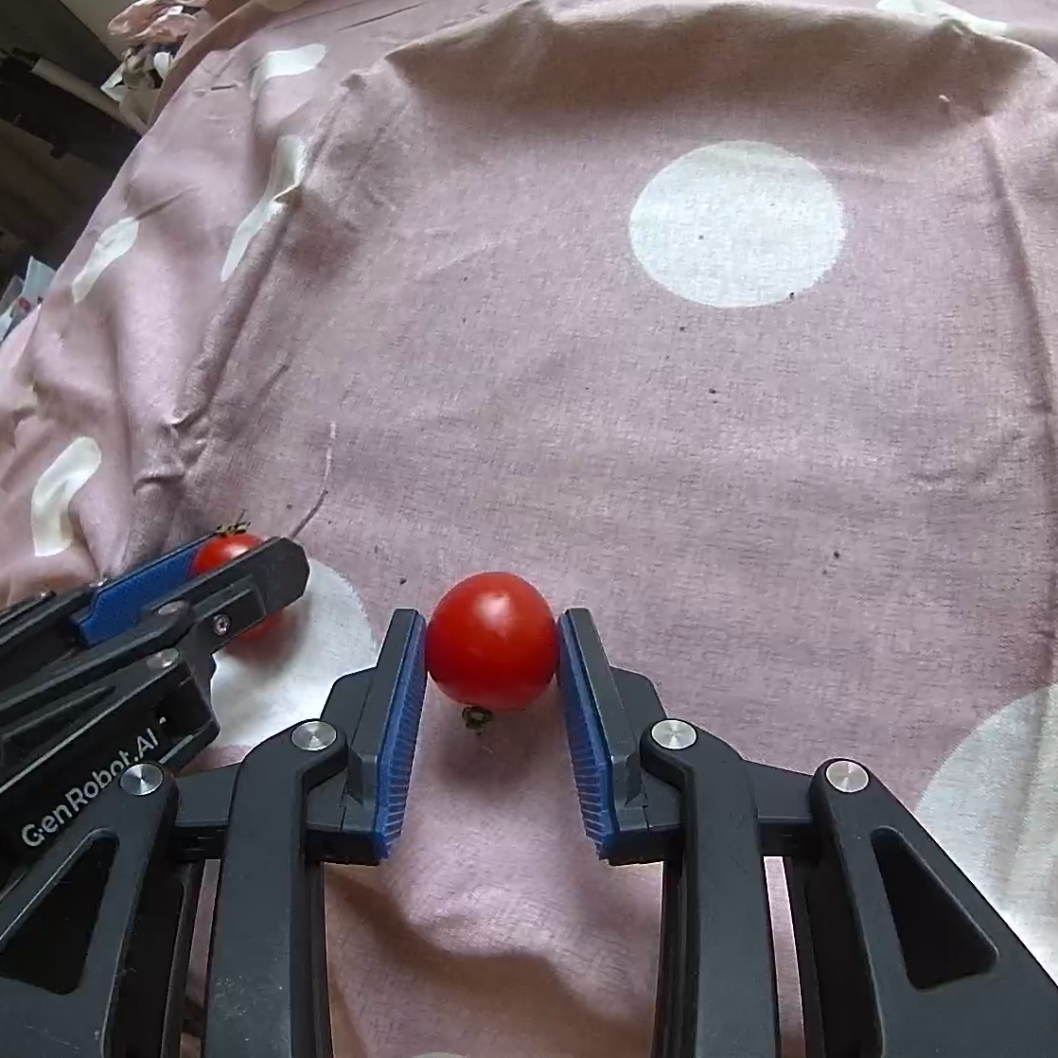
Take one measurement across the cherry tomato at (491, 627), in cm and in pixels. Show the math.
Real span ≈ 2.9 cm
Endpoints: (491, 573), (491, 712)
Span in the image = 712 − 573 = 139 px
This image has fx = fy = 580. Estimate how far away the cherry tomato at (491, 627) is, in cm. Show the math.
Distance = focal length × real span ÷ span in the image = 580 × 2.9 ÷ 139 = 12.1 cm
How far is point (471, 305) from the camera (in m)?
0.180
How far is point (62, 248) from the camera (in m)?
1.458
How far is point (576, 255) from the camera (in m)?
0.172
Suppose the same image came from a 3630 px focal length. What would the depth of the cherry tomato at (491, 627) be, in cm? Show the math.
Distance = focal length × real span ÷ span in the image = 3630 × 2.9 ÷ 139 = 75.7 cm
